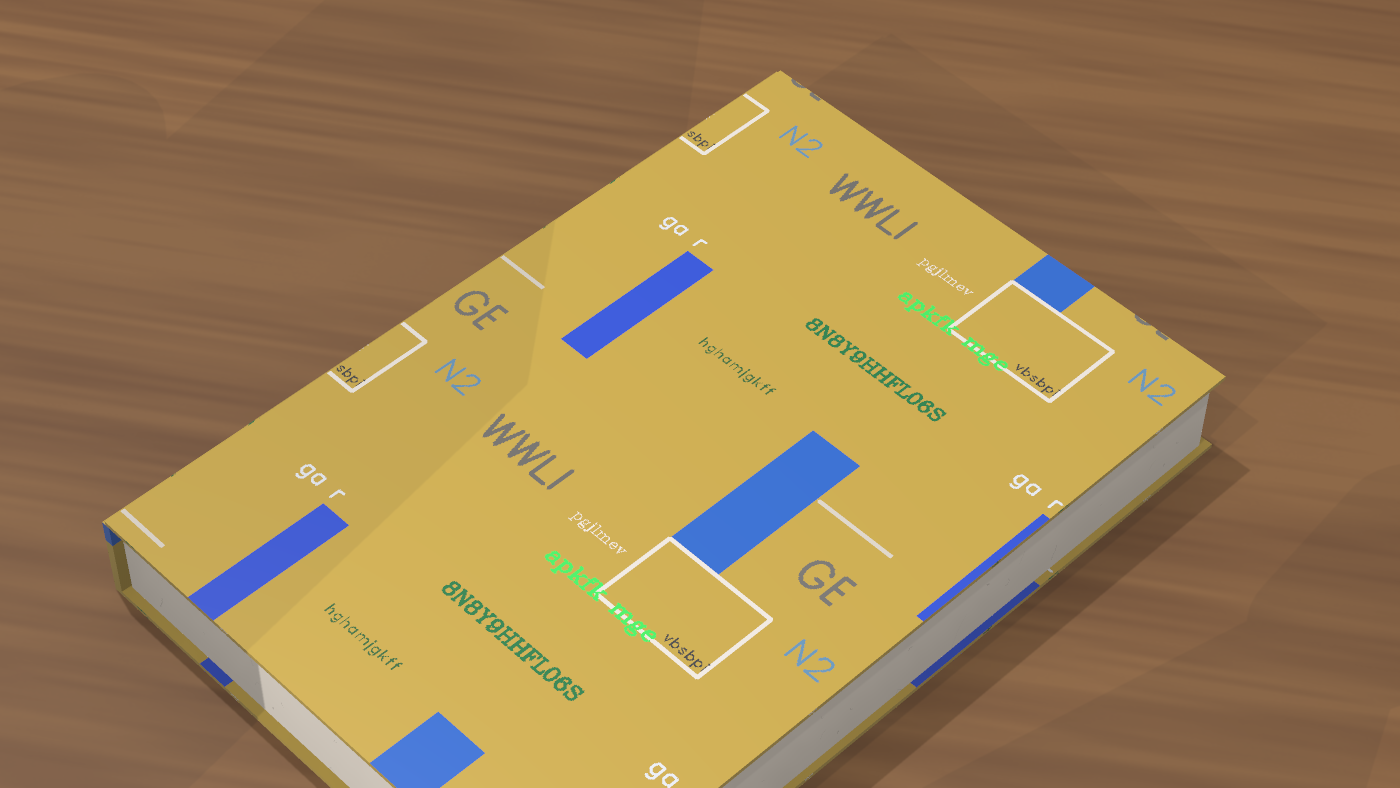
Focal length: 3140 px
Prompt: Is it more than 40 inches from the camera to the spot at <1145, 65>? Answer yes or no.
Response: no

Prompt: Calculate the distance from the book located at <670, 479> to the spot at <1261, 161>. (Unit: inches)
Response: 6.3 inches

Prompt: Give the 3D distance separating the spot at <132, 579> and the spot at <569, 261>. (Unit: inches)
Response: 4.0 inches

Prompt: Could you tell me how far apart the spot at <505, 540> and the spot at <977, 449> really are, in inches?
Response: 3.4 inches

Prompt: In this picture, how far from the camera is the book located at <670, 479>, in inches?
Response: 22.2 inches

